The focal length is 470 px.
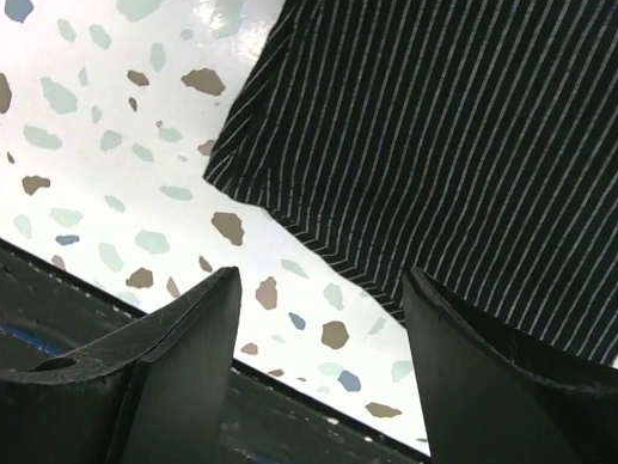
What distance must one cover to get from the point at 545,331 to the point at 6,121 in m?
0.272

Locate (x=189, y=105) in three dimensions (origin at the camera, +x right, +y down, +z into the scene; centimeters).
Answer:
(-5.2, -5.5, 20.5)

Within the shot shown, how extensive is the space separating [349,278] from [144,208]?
0.356 feet

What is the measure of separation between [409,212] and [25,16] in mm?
187

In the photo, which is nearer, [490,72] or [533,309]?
[490,72]

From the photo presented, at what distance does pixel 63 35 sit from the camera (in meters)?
0.205

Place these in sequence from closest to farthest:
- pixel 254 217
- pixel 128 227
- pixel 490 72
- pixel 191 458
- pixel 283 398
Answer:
pixel 191 458 < pixel 490 72 < pixel 254 217 < pixel 128 227 < pixel 283 398

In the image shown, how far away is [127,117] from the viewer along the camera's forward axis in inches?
8.50

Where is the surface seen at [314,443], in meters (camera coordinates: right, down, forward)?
(0.004, 0.128, 0.286)

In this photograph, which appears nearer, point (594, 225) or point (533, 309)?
point (594, 225)

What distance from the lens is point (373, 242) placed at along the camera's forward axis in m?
0.200

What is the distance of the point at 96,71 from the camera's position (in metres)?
0.209

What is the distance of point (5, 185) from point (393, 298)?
213mm

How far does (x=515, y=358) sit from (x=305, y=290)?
0.162 metres

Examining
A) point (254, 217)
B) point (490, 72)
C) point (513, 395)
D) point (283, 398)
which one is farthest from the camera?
point (283, 398)

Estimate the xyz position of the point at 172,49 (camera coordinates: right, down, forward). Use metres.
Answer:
(-0.057, -0.076, 0.195)

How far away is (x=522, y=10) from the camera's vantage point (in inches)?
5.93

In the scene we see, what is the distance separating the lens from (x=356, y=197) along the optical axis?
0.193 meters

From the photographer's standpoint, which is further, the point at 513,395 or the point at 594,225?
the point at 594,225

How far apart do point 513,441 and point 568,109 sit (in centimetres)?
13.5

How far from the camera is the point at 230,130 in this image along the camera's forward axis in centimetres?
19.8

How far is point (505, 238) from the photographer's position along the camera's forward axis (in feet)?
0.615

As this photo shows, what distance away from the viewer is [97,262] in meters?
0.264
